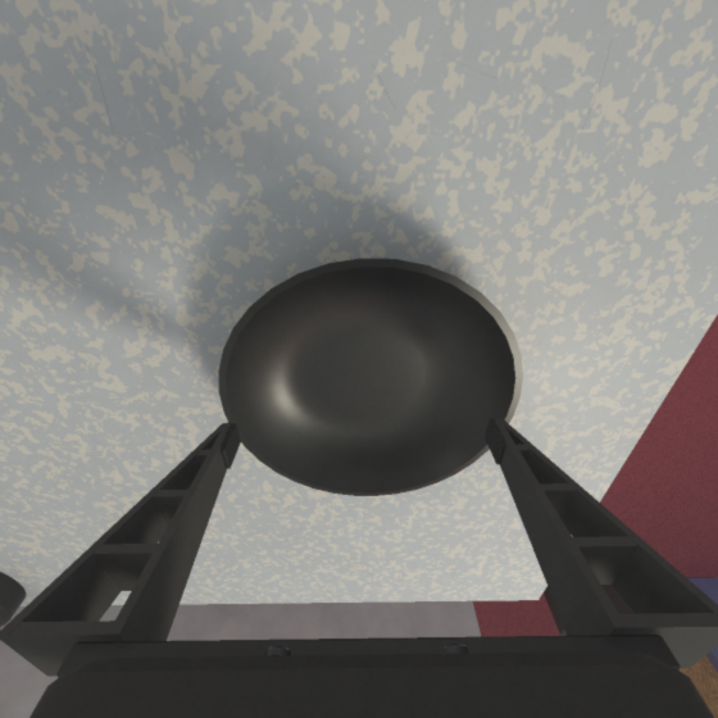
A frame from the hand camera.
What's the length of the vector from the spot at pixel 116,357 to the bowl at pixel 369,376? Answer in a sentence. I'd say 5 in.
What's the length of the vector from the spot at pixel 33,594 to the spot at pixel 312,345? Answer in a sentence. I'd say 14 in.
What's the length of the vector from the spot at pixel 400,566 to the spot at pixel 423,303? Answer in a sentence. I'd say 9 in.
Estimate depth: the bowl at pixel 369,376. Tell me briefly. Roughly 7 in.
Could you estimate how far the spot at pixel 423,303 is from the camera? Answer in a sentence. Its depth is about 6 in.
